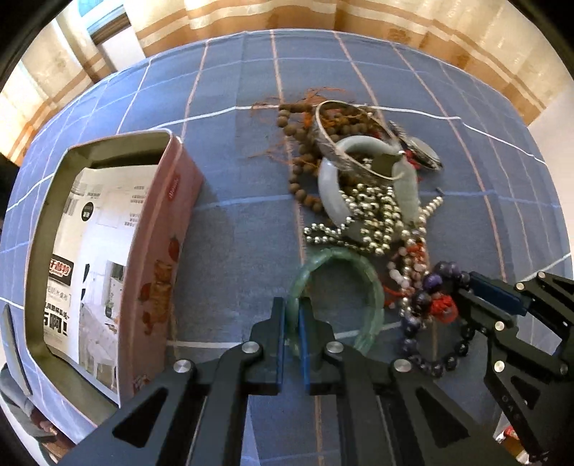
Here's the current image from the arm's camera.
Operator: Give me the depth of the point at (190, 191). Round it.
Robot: 0.13 m
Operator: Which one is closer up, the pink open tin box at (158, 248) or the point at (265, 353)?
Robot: The point at (265, 353)
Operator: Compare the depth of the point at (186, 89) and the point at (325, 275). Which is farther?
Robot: The point at (186, 89)
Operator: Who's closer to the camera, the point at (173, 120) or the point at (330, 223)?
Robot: The point at (330, 223)
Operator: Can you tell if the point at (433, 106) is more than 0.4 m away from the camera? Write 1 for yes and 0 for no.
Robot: 0
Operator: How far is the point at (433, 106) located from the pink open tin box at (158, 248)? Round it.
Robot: 0.29 m
